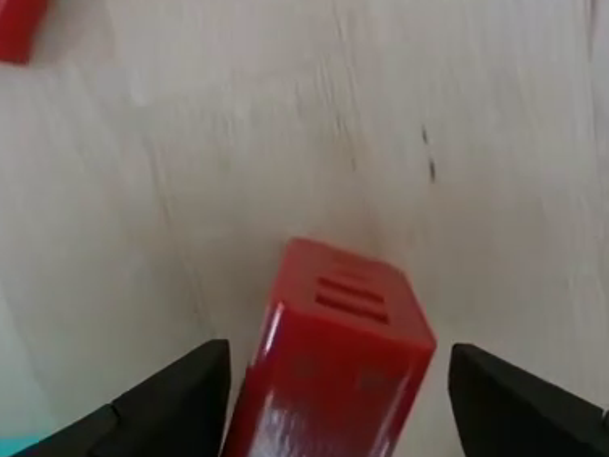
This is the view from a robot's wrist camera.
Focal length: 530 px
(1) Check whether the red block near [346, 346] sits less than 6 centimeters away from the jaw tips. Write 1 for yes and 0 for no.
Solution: 1
